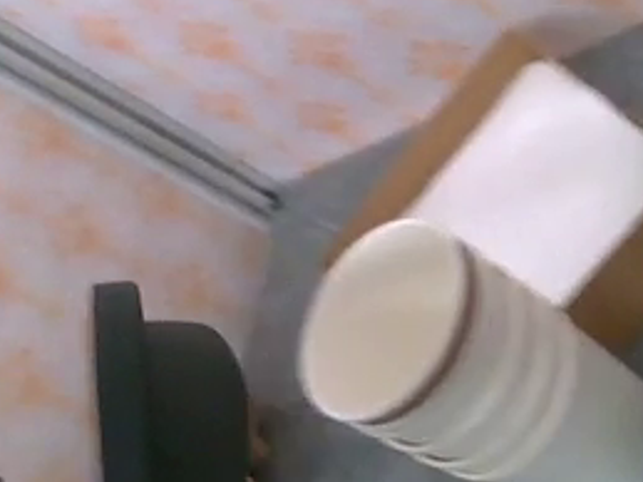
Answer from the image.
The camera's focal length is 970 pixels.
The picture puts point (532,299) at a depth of 40.3cm.
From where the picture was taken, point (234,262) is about 95.3cm away.
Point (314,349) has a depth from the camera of 41.7cm.
